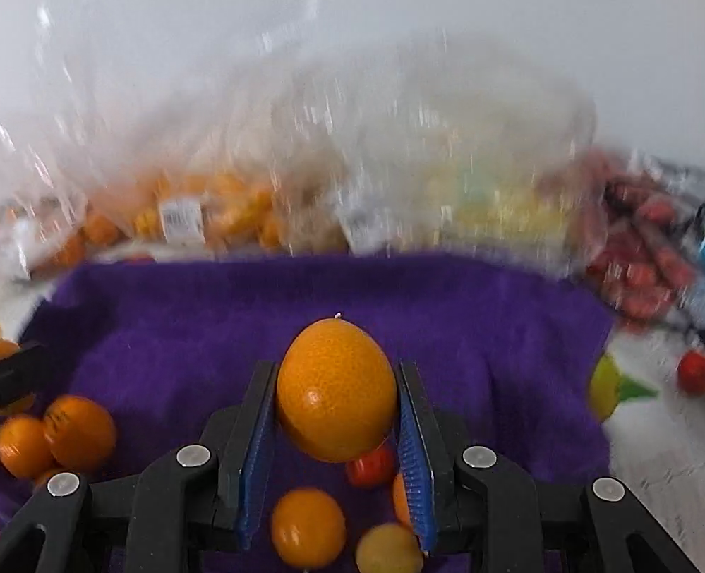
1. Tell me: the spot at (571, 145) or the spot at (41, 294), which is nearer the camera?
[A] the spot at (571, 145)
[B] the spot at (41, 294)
A
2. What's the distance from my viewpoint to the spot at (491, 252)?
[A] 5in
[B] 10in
B
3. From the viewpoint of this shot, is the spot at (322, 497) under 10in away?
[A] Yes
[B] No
A
